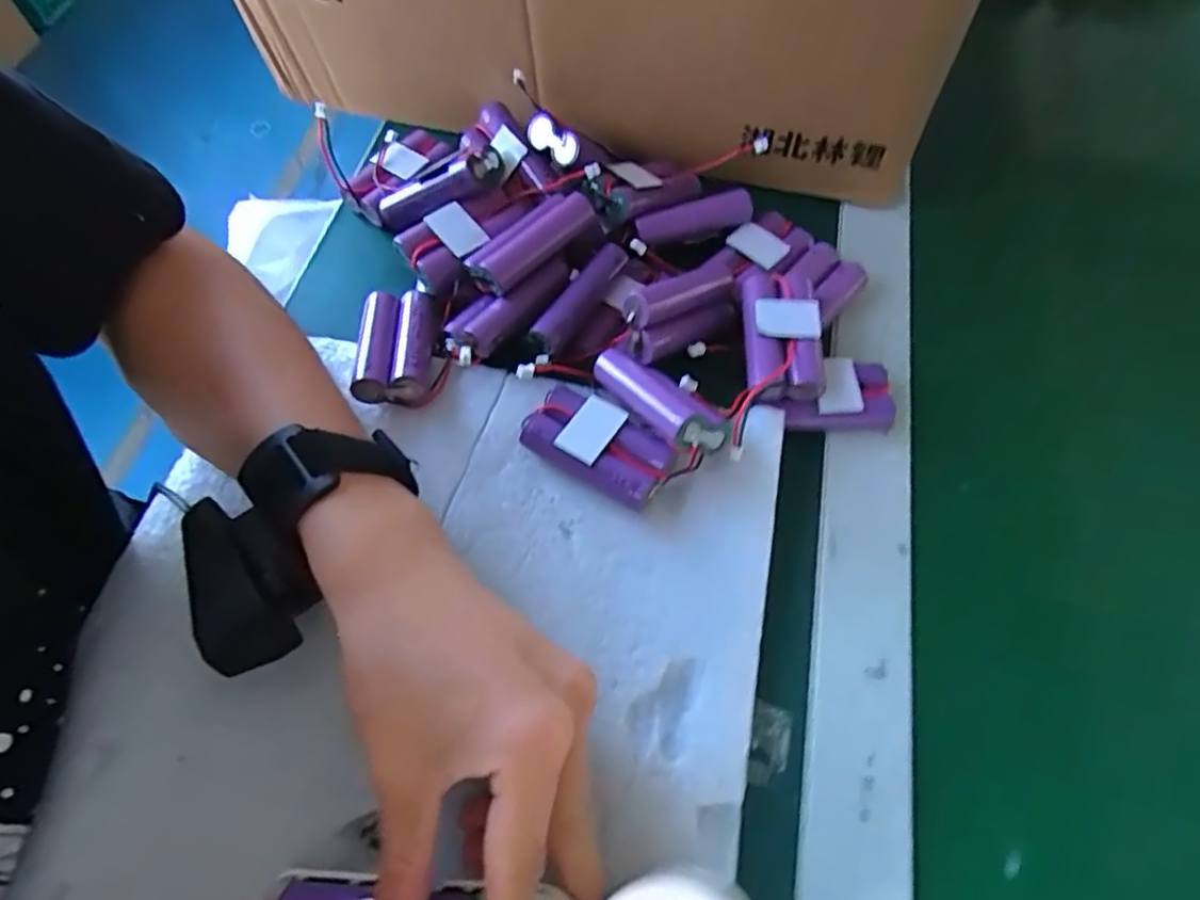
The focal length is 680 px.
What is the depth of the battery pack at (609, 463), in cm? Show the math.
Edges: (537, 408), (657, 488)
Actual span ≈ 6.7 cm
Apparent span = sqrt((657 - 537)^2 + (488 - 408)^2) = 144 px
Distance from the camera = focal length * actual span / apparent span = 680 * 6.7 / 144 = 31.6 cm
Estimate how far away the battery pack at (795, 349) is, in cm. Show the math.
Edges: (756, 267), (766, 399)
Actual span ≈ 6.5 cm
Apparent span = sqrt((766 - 756)^2 + (399 - 267)^2) = 132 px
Distance from the camera = focal length * actual span / apparent span = 680 * 6.5 / 132 = 33.5 cm
